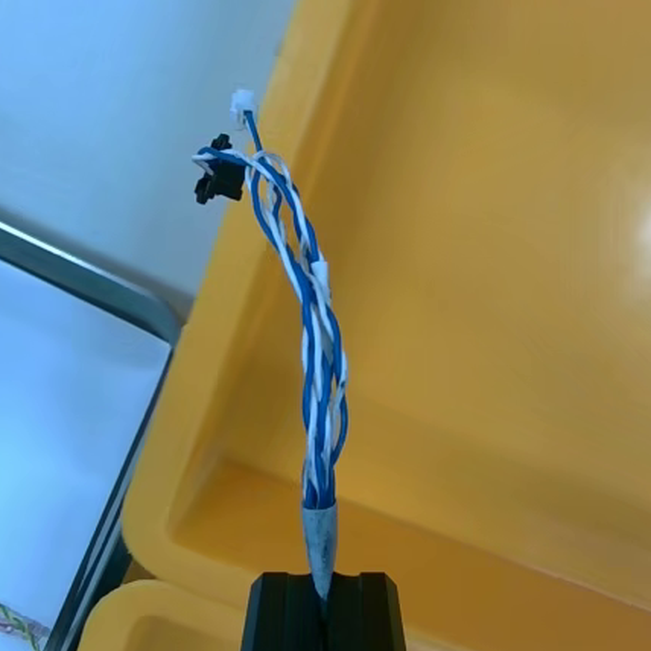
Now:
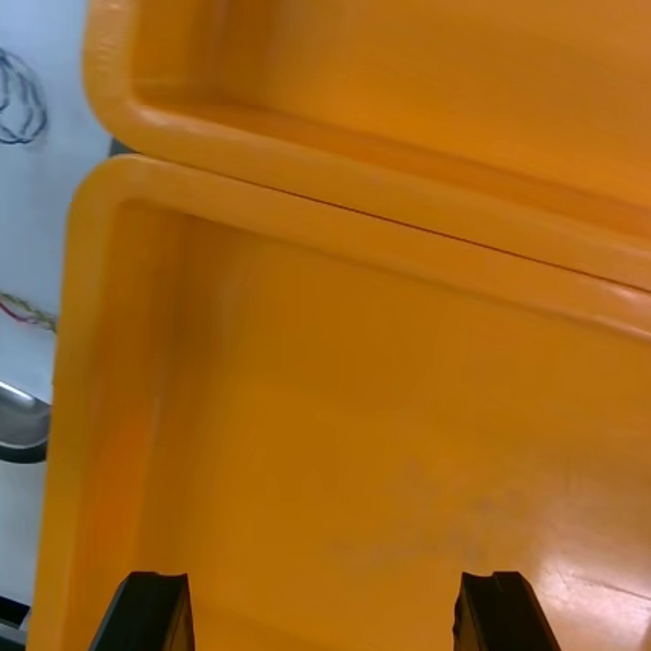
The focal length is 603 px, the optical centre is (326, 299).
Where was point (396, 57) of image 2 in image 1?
[384, 450]
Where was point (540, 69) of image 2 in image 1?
[503, 473]
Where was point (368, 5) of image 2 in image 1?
[365, 408]
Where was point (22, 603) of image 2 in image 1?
out of view
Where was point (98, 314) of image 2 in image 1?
out of view
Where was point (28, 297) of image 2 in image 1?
[11, 608]
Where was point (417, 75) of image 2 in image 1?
[401, 466]
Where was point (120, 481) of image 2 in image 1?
out of view
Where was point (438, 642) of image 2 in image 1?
out of view
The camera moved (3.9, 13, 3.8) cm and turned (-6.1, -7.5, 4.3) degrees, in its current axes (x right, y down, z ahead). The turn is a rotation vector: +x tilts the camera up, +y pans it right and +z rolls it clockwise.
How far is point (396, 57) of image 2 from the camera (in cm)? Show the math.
Match in image 1: (384, 450)
Lens distortion: small
Without the rotation = (384, 450) rotated by (6.1, 7.5, -4.3) degrees = (472, 378)
Parallax in y = 378 − 57 = 321 px
Pixels from centre = 378 − 299 = 79 px
Depth = (focal length × move down − pixels from centre × move ahead) ÷ parallax = (603 × 13 − 79 × 3.8) ÷ 321 = (7839 − 300.2) ÷ 321 = 7538.8 ÷ 321 = 23.5 cm
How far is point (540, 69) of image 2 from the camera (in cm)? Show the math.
Match in image 1: (503, 473)
Lens distortion: small
Without the rotation = (503, 473) rotated by (6.1, 7.5, -4.3) degrees = (598, 395)
Parallax in y = 395 − 69 = 326 px
Pixels from centre = 395 − 299 = 96 px
Depth = (focal length × move down − pixels from centre × move ahead) ÷ parallax = (603 × 13 − 96 × 3.8) ÷ 326 = (7839 − 364.8) ÷ 326 = 7474.2 ÷ 326 = 22.9 cm
